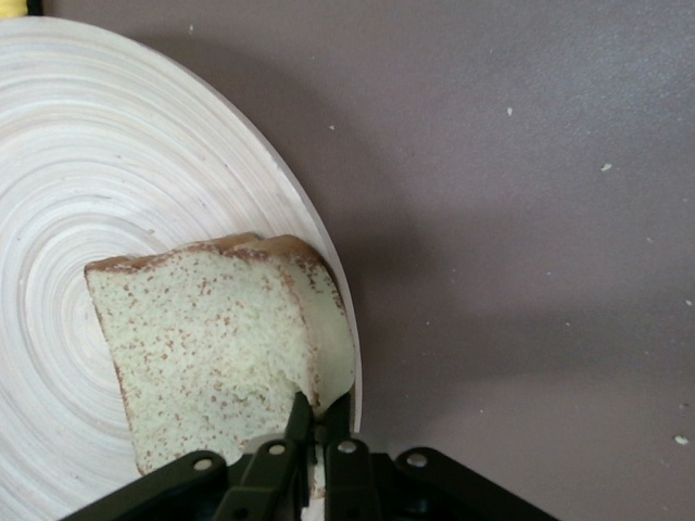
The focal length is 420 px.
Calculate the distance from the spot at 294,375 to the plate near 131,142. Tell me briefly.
Between the spot at 294,375 and the plate near 131,142, the distance is 13.3 centimeters.

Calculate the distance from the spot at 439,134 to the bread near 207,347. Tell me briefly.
Between the spot at 439,134 and the bread near 207,347, the distance is 12.7 centimeters.

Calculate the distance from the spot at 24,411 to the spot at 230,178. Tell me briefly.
Between the spot at 24,411 and the spot at 230,178, the distance is 22.0 centimeters.

